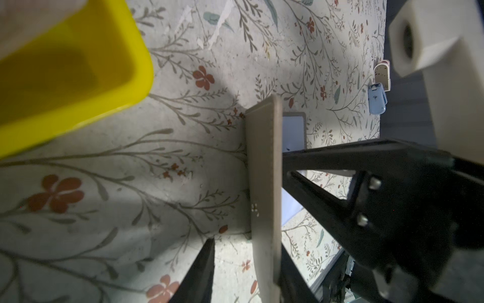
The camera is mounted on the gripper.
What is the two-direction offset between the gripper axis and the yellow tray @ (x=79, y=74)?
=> Left: 6.6 cm and up: 8.3 cm
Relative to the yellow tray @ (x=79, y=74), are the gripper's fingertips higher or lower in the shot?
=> Lower
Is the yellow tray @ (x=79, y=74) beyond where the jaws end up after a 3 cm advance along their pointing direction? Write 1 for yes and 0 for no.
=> 0
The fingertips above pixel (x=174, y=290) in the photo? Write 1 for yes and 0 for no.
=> 1
